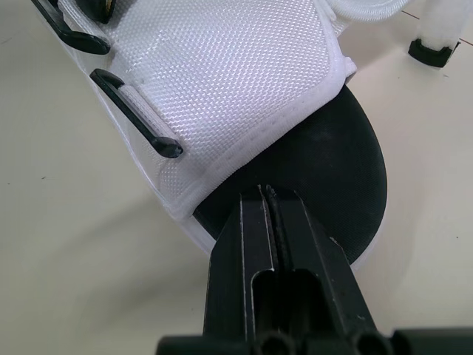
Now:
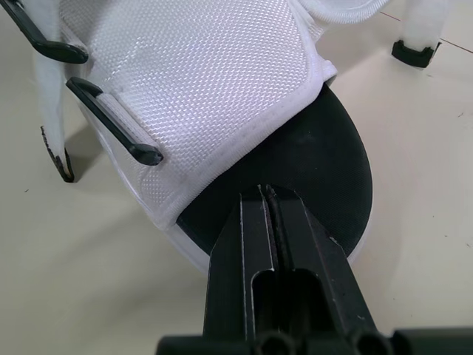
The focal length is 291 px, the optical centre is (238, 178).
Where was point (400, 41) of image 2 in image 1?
[418, 40]
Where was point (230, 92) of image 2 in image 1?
[251, 87]
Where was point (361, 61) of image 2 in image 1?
[376, 59]
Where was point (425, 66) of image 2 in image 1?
[442, 65]
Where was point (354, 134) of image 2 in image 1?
[369, 133]
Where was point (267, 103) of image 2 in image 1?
[288, 99]
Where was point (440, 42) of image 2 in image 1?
[459, 42]
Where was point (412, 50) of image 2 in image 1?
[430, 49]
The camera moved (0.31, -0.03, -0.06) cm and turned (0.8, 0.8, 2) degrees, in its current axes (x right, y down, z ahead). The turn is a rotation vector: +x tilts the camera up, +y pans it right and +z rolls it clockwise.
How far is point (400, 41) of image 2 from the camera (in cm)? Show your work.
Same point in image 1: (418, 40)
Lens distortion: small
Corrected for the turn = (418, 40) rotated by (-0.8, -0.8, -2) degrees = (407, 40)
Parallax in x = 407 - 400 = 7 px, too small to triangulate
Estimated depth ≈ 16.8 cm
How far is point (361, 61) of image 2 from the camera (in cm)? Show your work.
Same point in image 1: (376, 59)
Lens distortion: small
Corrected for the turn = (376, 59) rotated by (-0.8, -0.8, -2) degrees = (366, 60)
Parallax in x = 366 - 361 = 5 px, too small to triangulate
Estimated depth ≈ 16.4 cm
